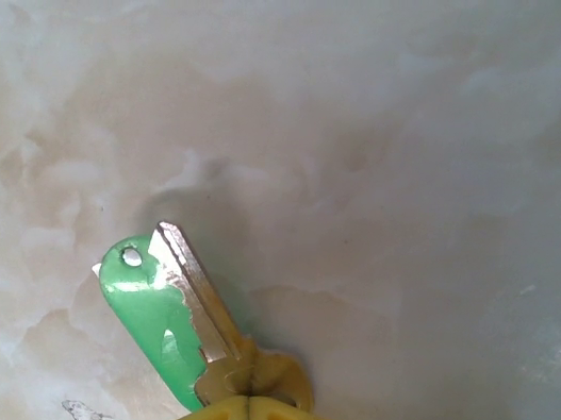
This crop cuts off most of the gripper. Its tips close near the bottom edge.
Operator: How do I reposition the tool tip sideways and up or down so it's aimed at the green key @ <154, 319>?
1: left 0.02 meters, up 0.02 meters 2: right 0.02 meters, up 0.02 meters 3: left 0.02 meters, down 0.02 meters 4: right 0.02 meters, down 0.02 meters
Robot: 1
